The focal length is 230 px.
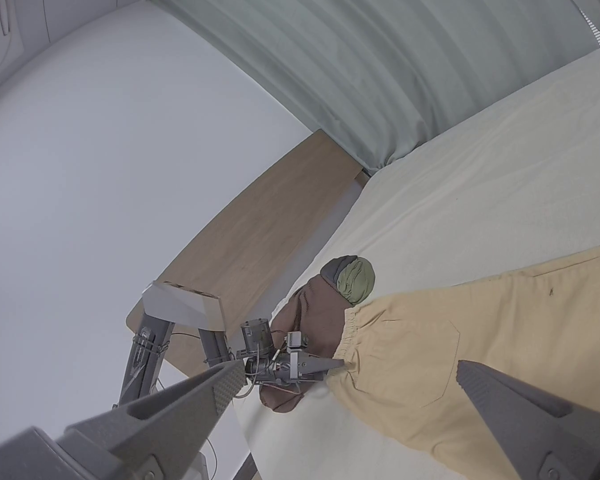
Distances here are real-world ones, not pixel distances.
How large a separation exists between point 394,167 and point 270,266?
33.23 inches

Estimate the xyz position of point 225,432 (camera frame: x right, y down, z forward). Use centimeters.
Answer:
(-37.7, 84.2, 83.7)

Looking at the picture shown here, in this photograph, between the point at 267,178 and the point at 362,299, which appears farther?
the point at 267,178

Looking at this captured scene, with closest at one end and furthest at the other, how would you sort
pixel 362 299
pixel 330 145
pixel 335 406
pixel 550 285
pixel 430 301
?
pixel 550 285, pixel 430 301, pixel 335 406, pixel 362 299, pixel 330 145

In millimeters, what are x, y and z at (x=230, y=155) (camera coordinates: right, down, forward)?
(-386, -453, 1228)

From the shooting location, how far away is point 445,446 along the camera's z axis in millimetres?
144

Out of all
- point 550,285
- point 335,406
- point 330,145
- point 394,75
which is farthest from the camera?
point 330,145

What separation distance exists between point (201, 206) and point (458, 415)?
1.187 m

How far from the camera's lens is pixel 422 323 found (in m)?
0.287

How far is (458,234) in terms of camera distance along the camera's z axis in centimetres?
38.7

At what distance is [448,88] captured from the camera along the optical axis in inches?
32.20

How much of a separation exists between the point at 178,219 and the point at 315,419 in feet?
3.285

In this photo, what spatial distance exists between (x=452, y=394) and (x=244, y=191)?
3.788 ft

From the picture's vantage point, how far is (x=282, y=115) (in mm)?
1428

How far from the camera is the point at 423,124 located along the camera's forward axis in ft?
3.315

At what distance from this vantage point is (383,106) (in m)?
1.093

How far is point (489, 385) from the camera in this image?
53mm

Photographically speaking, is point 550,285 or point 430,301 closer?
point 550,285

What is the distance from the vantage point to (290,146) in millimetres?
1378

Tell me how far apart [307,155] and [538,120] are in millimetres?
1159

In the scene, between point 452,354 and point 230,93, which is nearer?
point 452,354

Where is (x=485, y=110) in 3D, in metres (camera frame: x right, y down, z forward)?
(0.774, -0.588, 0.718)

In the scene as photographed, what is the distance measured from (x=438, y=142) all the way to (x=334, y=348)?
39.45 inches
